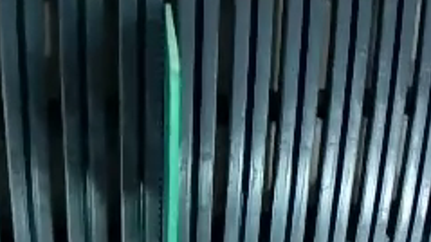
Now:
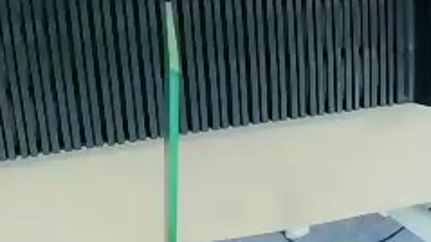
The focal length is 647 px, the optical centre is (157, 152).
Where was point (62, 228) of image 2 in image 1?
out of view
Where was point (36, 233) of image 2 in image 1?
out of view
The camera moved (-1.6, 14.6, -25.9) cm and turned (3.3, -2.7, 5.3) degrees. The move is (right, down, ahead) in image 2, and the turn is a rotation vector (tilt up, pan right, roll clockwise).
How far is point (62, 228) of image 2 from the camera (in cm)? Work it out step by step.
Same point in image 1: out of view, so can't triangulate
Depth by eye ≈ 50.4 cm
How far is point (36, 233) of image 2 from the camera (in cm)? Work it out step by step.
Same point in image 1: out of view, so can't triangulate
Depth by eye ≈ 50.1 cm
